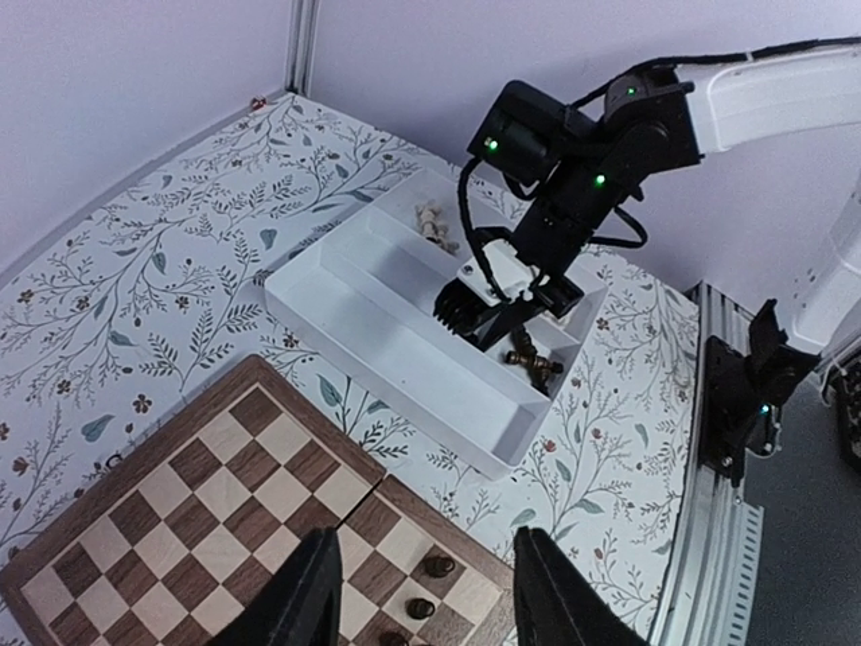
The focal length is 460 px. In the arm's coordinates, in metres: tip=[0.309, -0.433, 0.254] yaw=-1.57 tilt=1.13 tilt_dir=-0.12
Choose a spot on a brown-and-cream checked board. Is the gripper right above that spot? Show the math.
Brown-and-cream checked board: at (156, 559)
Going straight down, the gripper lands at: (347, 596)
Offset right in the image: about -0.131 m
Offset up in the image: about 0.005 m
Image right, in the arm's axes = (cos(yaw), sin(yaw)) = (cos(-1.57), sin(-1.57)) = (0.001, -1.000)
Image up, in the arm's axes = (-sin(yaw), cos(yaw)) = (1.000, 0.001)
Move = offset right * image right + offset up * image up = -0.131 * (0.001, -1.000) + 0.005 * (1.000, 0.001) = (0.005, 0.131) m
Target = tip + move = (0.309, -0.433) + (0.005, 0.131) = (0.314, -0.302) m
Distance to move = sqrt(0.005^2 + 0.131^2) = 0.131 m
Lined up (within 0.02 m)? 0.131 >= 0.02, so no
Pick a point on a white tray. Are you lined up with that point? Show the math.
White tray: at (357, 295)
Going straight down, the gripper lands at: (347, 596)
Offset right in the image: about -0.011 m, after correcting for the viewing angle (in raw pixels, the point is right of the landing spot)
Offset up in the image: about 0.271 m
Image right, in the arm's axes = (cos(yaw), sin(yaw)) = (cos(-1.57), sin(-1.57)) = (0.001, -1.000)
Image up, in the arm's axes = (-sin(yaw), cos(yaw)) = (1.000, 0.001)
Move = offset right * image right + offset up * image up = -0.011 * (0.001, -1.000) + 0.271 * (1.000, 0.001) = (0.271, 0.011) m
Target = tip + move = (0.309, -0.433) + (0.271, 0.011) = (0.580, -0.422) m
Distance to move = sqrt(0.271^2 + 0.011^2) = 0.271 m
Lined up (within 0.02 m)? 0.271 >= 0.02, so no
